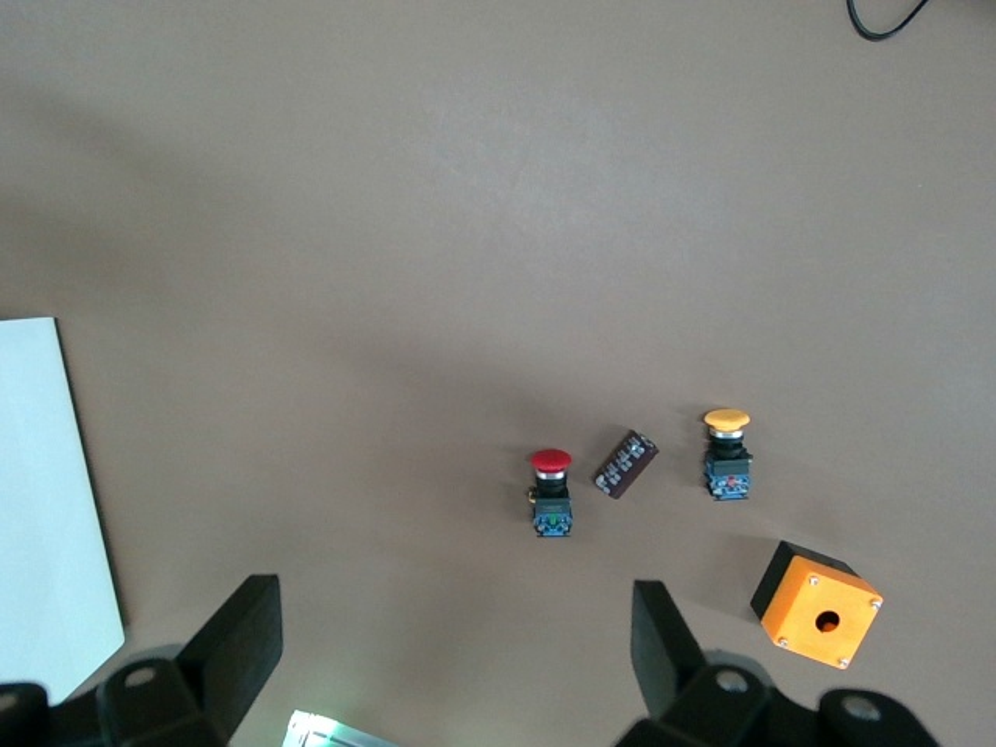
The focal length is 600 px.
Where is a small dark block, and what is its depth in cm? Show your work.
Pixel: (624, 464)
Edge pixels: (601, 491), (646, 437)
Apparent size = √((646 − 601)² + (491 − 437)²) = 70 px
True size ≈ 6.6 cm
Depth = focal length × true size ÷ apparent size = 600 × 6.6 ÷ 70 = 56.6 cm
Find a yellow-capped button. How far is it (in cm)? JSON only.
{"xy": [724, 452], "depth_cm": 54.6}
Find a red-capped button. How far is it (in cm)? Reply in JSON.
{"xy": [551, 492], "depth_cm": 56.2}
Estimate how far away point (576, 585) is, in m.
0.61
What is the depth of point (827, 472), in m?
0.57
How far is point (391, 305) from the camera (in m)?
0.56
